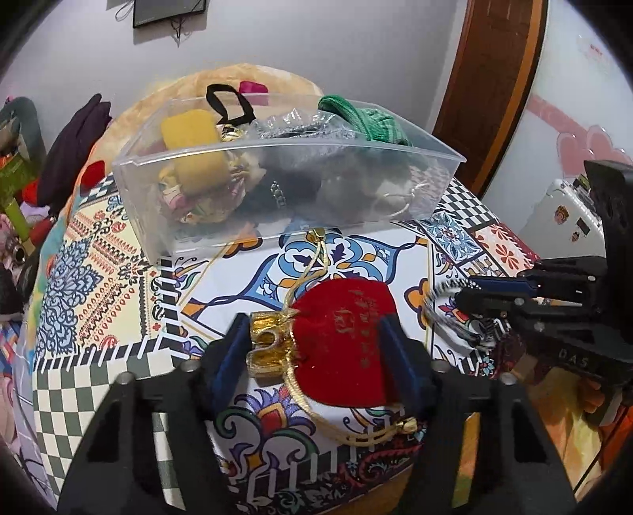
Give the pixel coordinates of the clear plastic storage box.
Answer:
[277, 186]

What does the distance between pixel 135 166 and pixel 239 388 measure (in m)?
0.121

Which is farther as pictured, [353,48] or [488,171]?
[353,48]

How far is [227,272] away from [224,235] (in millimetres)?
26

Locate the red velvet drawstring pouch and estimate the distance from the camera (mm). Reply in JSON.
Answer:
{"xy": [344, 341], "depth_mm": 112}

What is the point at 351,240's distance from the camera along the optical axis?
0.606 ft

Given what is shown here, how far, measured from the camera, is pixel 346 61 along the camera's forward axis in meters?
1.228

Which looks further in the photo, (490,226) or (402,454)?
(490,226)

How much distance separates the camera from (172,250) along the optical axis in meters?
0.145

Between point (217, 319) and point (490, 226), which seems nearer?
point (217, 319)

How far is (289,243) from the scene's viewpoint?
17.2 centimetres

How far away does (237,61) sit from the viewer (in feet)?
3.268

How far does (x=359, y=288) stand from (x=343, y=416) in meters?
0.070

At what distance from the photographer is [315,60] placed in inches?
45.72

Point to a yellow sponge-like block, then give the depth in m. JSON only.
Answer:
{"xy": [191, 129], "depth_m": 0.129}

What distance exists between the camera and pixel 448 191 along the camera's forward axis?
291 mm

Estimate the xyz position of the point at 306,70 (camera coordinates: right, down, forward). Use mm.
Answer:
(-66, -1161, 1205)

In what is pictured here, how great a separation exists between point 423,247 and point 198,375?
0.188 m

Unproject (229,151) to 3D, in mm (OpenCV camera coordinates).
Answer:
(-44, -53, 109)

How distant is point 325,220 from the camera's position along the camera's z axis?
178 millimetres
